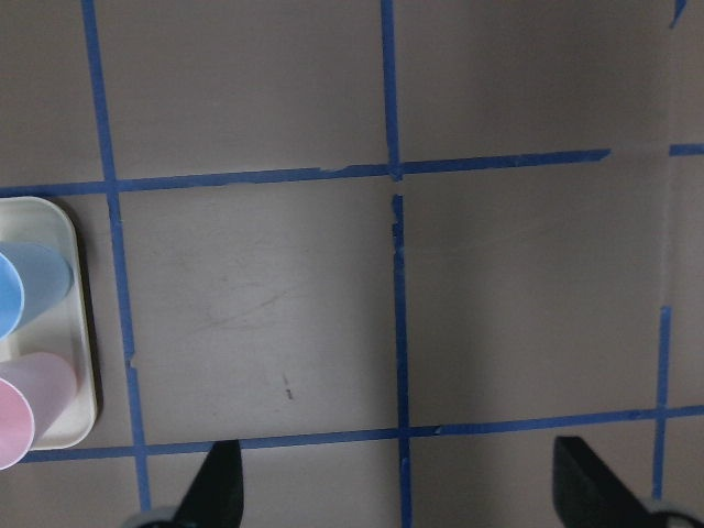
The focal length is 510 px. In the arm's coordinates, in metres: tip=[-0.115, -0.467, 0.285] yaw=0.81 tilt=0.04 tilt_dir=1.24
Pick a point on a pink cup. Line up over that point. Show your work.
Pink cup: pixel (37, 382)
Where the gripper would land: (359, 299)
Offset right in the picture ≈ -0.252 m
Offset up in the picture ≈ -0.051 m
Picture right, in the arm's axes = (cos(yaw), sin(yaw)) = (cos(0.81), sin(0.81)) = (0.689, 0.724)
Picture up, in the arm's axes = (-sin(yaw), cos(yaw)) = (-0.724, 0.689)
Move = offset right · picture right + offset up · picture up = -0.252 · (0.689, 0.724) + (-0.051) · (-0.724, 0.689) = (-0.137, -0.218) m
Target = tip + move = (-0.115, -0.467) + (-0.137, -0.218) = (-0.252, -0.685) m
Length of the move = √((-0.137)² + (-0.218)²) = 0.257 m
Lined up to begin with (within 0.02 m)? 0.257 ≥ 0.02, so no
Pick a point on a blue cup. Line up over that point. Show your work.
Blue cup: pixel (35, 274)
Where the gripper would land: (359, 299)
Offset right in the picture ≈ -0.245 m
Offset up in the picture ≈ 0.034 m
Picture right, in the arm's axes = (cos(yaw), sin(yaw)) = (cos(0.81), sin(0.81)) = (0.689, 0.724)
Picture up, in the arm's axes = (-sin(yaw), cos(yaw)) = (-0.724, 0.689)
Move = offset right · picture right + offset up · picture up = -0.245 · (0.689, 0.724) + 0.034 · (-0.724, 0.689) = (-0.193, -0.154) m
Target = tip + move = (-0.115, -0.467) + (-0.193, -0.154) = (-0.308, -0.621) m
Length of the move = √((-0.193)² + (-0.154)²) = 0.247 m
Lined up to begin with (within 0.02 m)? 0.247 ≥ 0.02, so no
